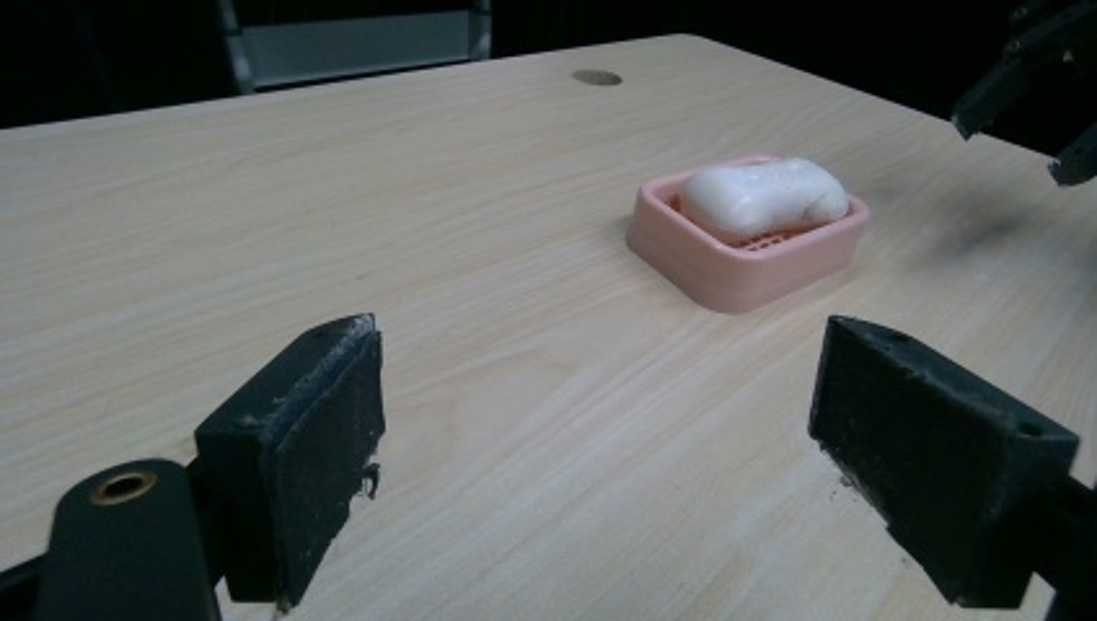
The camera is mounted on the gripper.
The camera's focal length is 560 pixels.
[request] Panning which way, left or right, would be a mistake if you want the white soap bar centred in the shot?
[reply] left
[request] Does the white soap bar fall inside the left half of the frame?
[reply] no
